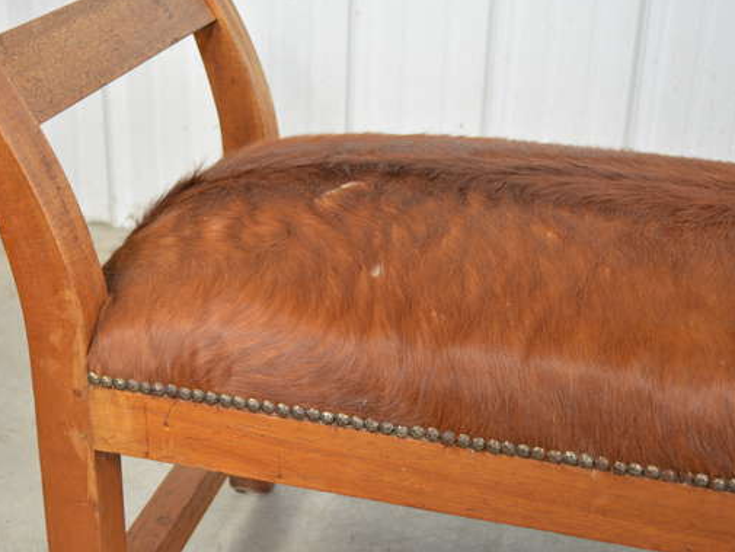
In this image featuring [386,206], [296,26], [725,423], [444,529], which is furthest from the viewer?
[296,26]

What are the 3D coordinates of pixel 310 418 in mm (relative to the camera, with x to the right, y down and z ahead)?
(-46, 116, 815)

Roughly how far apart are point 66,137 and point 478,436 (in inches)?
68.1

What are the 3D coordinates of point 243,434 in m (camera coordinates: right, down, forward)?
(-0.10, 0.13, 0.84)

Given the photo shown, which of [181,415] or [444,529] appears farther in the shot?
[444,529]

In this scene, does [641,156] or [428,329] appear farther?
[641,156]

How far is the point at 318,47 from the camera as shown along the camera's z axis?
6.78ft

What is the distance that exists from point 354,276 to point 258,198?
157 mm

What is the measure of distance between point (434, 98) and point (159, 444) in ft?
4.41

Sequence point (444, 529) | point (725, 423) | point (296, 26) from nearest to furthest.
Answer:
point (725, 423) → point (444, 529) → point (296, 26)

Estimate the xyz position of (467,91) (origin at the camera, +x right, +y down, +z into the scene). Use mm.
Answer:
(203, -374, 2040)

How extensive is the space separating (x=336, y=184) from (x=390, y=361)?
0.23 metres

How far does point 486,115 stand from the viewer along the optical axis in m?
2.05

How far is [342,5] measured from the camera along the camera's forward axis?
2.02m

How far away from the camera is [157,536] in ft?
3.49

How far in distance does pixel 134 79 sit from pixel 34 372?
57.0 inches

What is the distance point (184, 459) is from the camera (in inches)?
33.9

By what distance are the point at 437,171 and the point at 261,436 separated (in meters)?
0.31

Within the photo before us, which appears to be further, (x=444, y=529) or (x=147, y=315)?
(x=444, y=529)

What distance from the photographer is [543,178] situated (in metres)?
0.95

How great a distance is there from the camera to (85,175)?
7.53 feet

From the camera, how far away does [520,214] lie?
0.90 m

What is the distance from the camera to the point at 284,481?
0.85 meters
